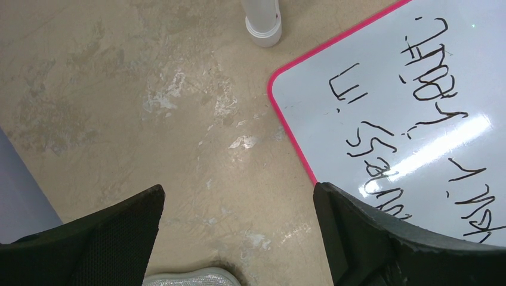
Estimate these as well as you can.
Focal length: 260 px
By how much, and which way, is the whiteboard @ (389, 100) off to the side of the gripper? 15.0 cm to the right, approximately.
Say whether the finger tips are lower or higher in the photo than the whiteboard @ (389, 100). The finger tips are lower in the photo.
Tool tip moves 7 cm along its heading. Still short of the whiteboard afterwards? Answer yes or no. Yes
